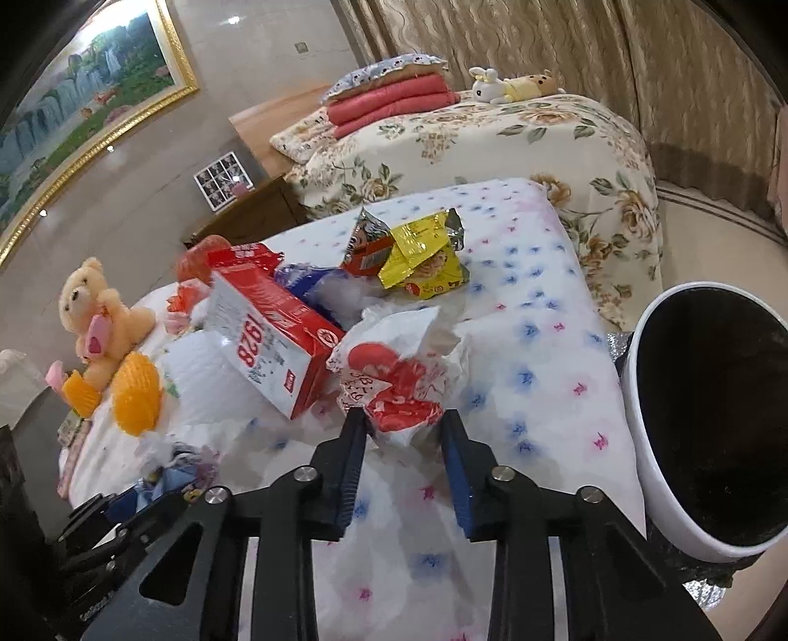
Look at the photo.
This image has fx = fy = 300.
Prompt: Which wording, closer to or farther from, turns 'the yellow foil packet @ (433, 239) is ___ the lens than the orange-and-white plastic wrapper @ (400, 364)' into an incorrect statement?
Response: closer to

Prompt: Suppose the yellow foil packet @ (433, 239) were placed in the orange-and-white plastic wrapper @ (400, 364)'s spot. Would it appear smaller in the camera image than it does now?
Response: no

